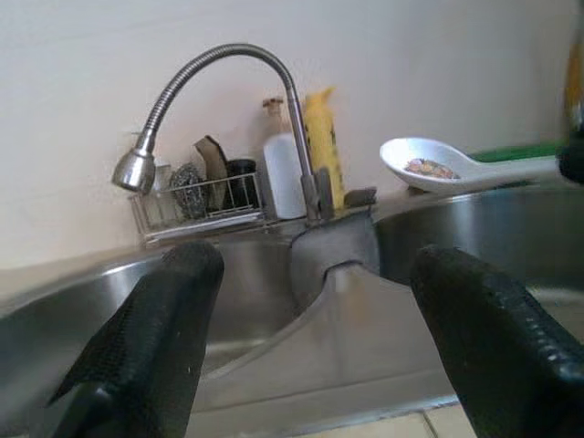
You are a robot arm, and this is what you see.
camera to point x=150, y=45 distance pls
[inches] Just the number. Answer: 23.1
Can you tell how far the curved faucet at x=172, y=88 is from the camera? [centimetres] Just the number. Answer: 41.5
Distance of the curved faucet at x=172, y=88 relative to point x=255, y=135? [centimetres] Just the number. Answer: 21.2
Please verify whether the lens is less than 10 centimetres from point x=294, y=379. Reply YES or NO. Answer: NO
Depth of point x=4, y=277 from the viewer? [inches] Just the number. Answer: 22.7
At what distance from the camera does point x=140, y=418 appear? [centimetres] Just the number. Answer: 6.0
